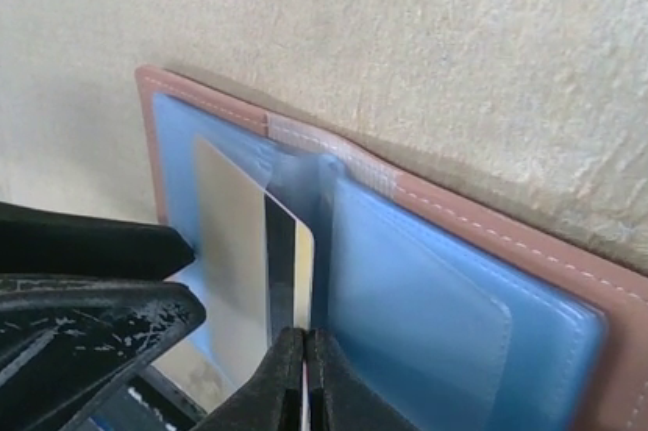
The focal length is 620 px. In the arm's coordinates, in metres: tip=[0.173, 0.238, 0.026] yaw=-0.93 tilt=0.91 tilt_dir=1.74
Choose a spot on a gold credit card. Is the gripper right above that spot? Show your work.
Gold credit card: pixel (256, 250)
Where the gripper would land: (353, 313)
Gap right in the image ≈ -0.020 m
Gap up in the image ≈ 0.016 m
Image right, in the arm's axes = (cos(yaw), sin(yaw)) = (cos(-0.93), sin(-0.93)) = (0.598, -0.802)
Image up, in the arm's axes = (-sin(yaw), cos(yaw)) = (0.802, 0.598)
Move = gap right * image right + gap up * image up = -0.020 * (0.598, -0.802) + 0.016 * (0.802, 0.598) = (0.001, 0.026) m
Goal = tip + move = (0.173, 0.238) + (0.001, 0.026) = (0.174, 0.264) m
Length of the move = sqrt(0.001^2 + 0.026^2) = 0.026 m
Lined up (within 0.02 m)? 0.026 >= 0.02, so no
